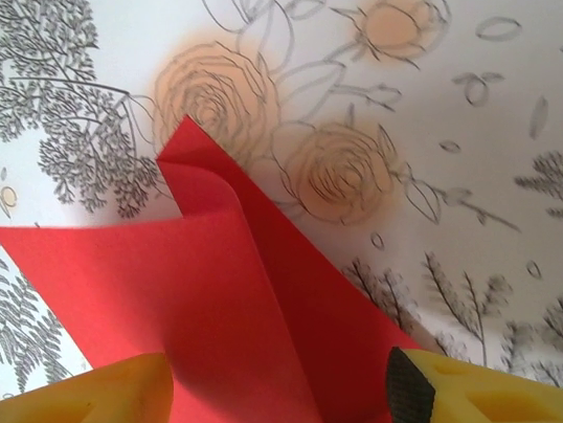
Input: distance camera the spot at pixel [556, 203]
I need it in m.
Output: It's about 0.094 m away.
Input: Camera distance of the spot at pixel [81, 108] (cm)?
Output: I'd estimate 13.3 cm.
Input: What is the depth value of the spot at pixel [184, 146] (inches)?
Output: 4.8 in, roughly.
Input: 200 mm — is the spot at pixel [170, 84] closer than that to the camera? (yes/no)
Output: yes
